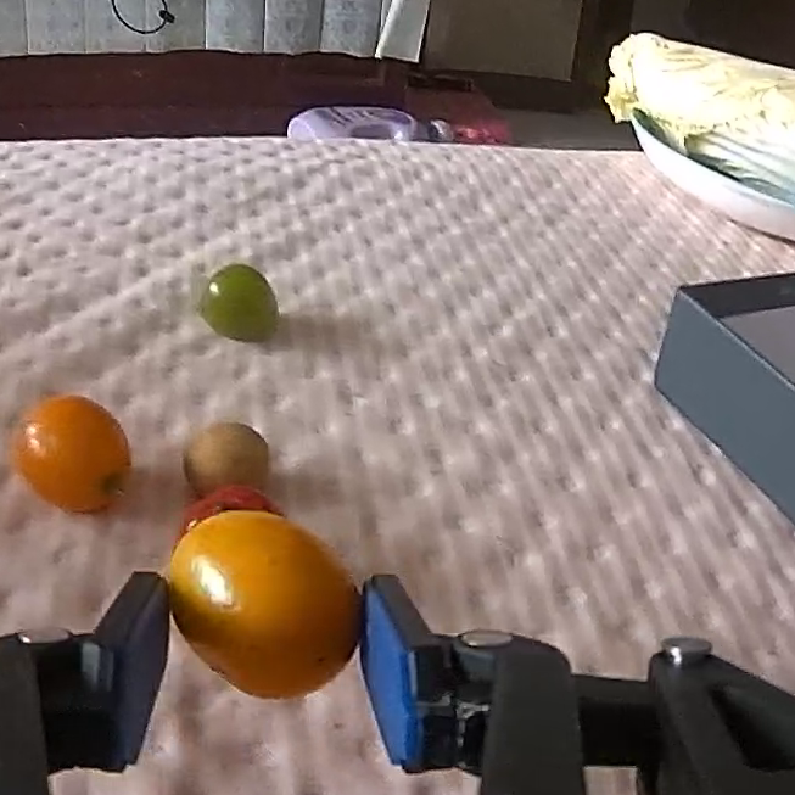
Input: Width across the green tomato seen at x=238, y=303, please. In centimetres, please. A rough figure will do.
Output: 3 centimetres
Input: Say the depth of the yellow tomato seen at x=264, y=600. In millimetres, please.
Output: 149 millimetres
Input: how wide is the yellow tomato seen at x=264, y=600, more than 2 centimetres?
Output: yes
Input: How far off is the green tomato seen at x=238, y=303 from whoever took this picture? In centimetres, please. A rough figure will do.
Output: 33 centimetres
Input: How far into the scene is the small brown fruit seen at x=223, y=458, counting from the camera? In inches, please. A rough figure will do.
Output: 10 inches
